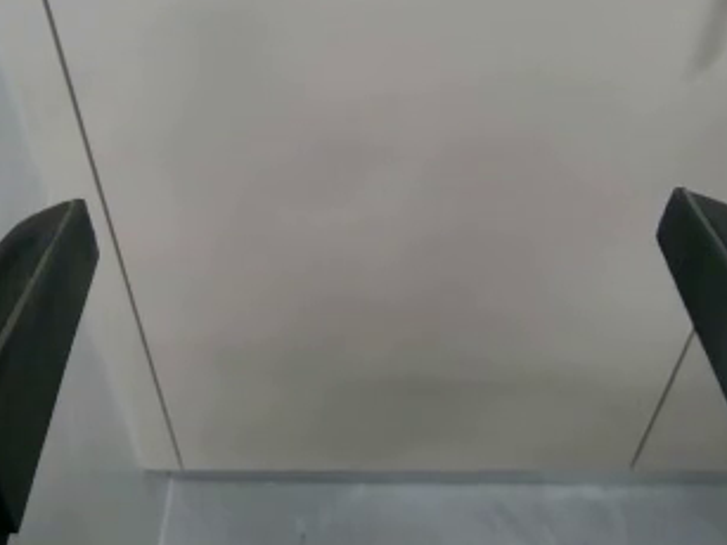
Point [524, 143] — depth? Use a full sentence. The camera sees point [524, 143] at a depth of 446 mm.
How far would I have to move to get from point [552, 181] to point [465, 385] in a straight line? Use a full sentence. The actual distance between point [552, 181] and point [465, 385] is close to 201 mm.
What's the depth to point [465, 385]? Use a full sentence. Along the camera's viewing axis, point [465, 385] is 604 mm out.
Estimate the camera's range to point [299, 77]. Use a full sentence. From the viewpoint of this photo, point [299, 77] is 409 mm away.
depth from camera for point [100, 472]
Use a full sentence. The z-distance from the camera to point [100, 472] is 568 mm.
